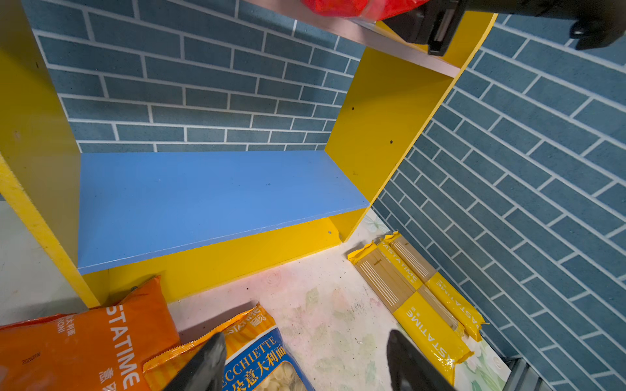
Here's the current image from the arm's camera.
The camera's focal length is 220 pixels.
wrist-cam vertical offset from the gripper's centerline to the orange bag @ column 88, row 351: 0.155 m down
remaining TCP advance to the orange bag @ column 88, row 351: 0.100 m
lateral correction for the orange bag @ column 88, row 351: Left
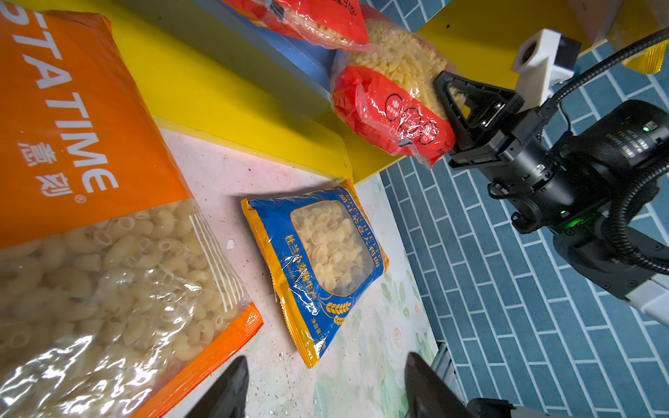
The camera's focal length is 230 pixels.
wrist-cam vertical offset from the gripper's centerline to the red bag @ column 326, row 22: 0.141 m up
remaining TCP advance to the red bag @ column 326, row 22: 0.175 m
